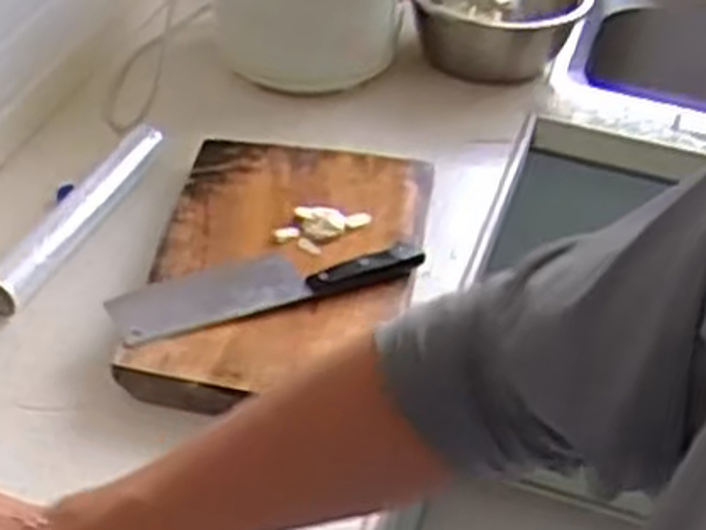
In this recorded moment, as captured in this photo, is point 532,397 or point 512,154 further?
point 512,154

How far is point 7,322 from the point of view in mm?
1082

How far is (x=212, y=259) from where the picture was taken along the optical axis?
1.135 m

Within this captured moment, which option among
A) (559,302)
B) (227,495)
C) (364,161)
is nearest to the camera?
(559,302)

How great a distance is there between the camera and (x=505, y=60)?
4.897ft

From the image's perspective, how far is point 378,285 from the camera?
1.098m

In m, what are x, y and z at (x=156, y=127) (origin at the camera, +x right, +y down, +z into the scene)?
(-0.226, -0.157, 1.323)

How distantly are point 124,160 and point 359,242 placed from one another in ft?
0.944

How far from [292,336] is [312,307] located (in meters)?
0.036

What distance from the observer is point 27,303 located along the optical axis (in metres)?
1.088

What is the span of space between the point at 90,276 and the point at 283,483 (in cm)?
69.5

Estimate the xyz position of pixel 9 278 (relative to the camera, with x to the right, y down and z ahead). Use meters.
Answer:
(-0.330, 0.013, 1.088)

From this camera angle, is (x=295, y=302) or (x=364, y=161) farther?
(x=364, y=161)

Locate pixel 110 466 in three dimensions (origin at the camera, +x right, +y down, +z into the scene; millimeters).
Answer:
(-205, 170, 954)

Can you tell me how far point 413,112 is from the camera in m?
1.434

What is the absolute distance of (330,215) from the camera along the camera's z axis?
119.8 centimetres

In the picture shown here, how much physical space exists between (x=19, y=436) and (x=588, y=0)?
1017 millimetres

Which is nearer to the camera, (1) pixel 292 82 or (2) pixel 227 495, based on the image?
(2) pixel 227 495

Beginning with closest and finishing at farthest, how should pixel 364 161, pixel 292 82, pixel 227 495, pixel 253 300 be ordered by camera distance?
pixel 227 495 → pixel 253 300 → pixel 364 161 → pixel 292 82

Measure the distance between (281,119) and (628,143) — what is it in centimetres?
43.3

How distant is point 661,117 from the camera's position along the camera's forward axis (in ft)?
4.917

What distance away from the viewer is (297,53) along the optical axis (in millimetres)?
1462

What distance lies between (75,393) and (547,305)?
67.6cm
